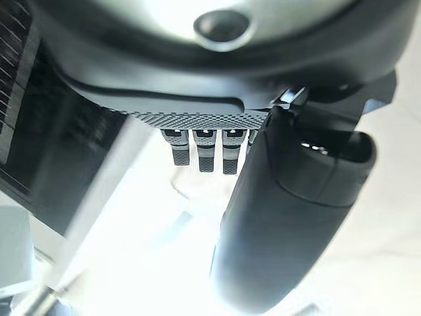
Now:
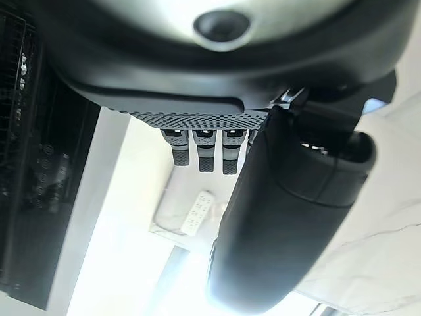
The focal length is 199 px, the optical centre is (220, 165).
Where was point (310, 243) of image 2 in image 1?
on the gripper
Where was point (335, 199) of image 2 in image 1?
on the gripper
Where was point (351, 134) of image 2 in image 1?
on the gripper
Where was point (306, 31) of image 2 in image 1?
on the gripper
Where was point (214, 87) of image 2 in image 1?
on the gripper
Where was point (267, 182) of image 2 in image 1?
on the gripper
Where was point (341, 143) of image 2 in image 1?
on the gripper
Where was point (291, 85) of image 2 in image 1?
on the gripper
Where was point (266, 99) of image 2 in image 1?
on the gripper
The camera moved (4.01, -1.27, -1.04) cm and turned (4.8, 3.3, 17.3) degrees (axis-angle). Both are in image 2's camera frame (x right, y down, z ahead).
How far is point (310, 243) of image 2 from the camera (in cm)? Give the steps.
In image 1: it moves with the camera, so can't triangulate
Depth by eye ≈ 7.5 cm
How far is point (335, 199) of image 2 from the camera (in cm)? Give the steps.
In image 1: it moves with the camera, so can't triangulate
Depth by eye ≈ 6.5 cm
